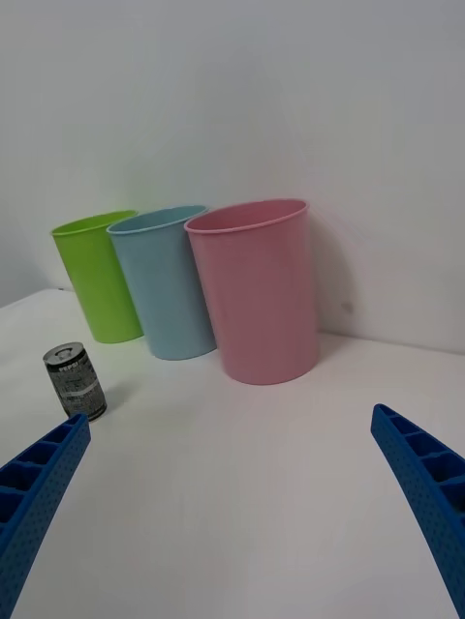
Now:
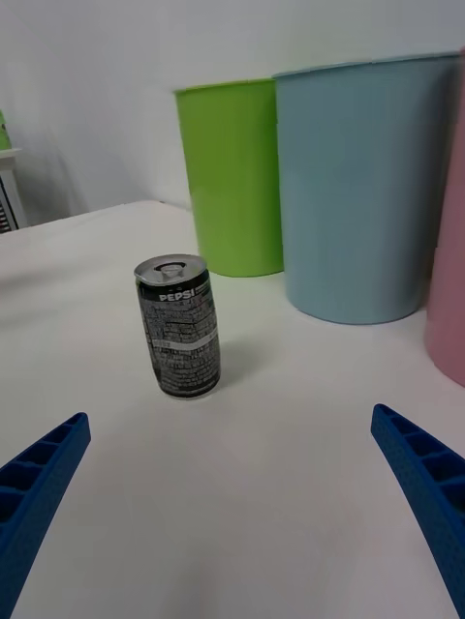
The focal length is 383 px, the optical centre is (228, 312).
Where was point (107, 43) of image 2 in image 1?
out of view
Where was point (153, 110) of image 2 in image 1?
[39, 222]
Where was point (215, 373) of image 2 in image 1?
[102, 405]
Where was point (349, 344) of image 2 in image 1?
[182, 372]
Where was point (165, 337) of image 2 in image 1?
[67, 390]
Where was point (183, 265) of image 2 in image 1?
[70, 349]
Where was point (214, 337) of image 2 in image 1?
[96, 384]
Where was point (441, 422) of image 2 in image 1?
[218, 401]
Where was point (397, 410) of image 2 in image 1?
[199, 401]
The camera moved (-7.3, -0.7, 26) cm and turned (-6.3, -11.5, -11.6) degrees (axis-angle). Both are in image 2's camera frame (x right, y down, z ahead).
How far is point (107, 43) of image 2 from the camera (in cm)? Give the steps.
Match in image 1: out of view, so can't triangulate
Estimated depth: about 84.9 cm
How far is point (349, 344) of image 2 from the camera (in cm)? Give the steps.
Match in image 1: (182, 372)
Lens distortion: small
Corrected for the turn = (182, 372) rotated by (6.3, 11.5, 11.6) degrees = (252, 327)
Parallax in x = 252 - 349 = -97 px
Pixels from centre = 252 - 228 = 24 px
Depth = (focal length * move right - pixels from centre * move ahead) / parallax = (383 * (-7.3) - 24 * 26) / (-97) = (-2795.9 - 624) / (-97) = -3419.9 / (-97) = 35.3 cm
